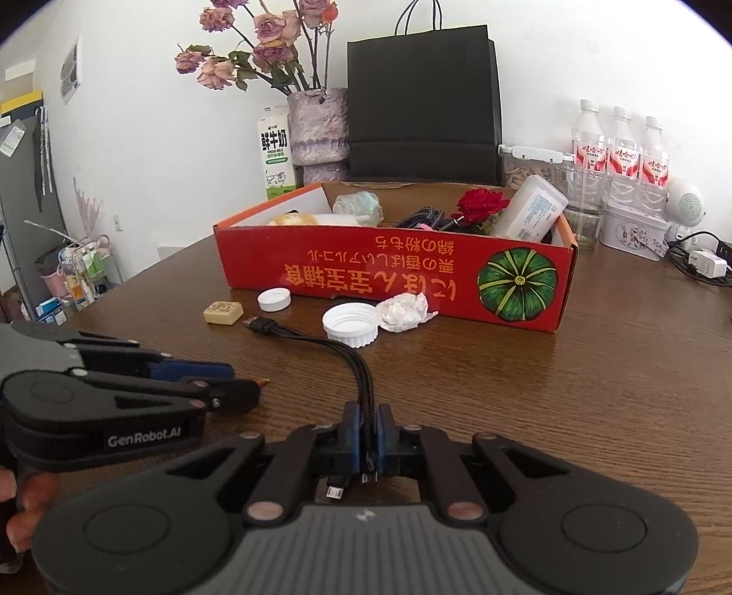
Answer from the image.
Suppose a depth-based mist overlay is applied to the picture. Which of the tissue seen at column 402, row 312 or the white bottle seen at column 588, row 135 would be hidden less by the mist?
the tissue

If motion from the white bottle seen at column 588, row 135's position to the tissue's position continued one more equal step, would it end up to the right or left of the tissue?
left

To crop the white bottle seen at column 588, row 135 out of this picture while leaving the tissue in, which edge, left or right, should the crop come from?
right

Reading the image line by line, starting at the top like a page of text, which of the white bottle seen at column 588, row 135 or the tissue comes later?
the tissue

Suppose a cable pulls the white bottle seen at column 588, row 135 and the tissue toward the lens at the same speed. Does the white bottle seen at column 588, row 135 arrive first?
no

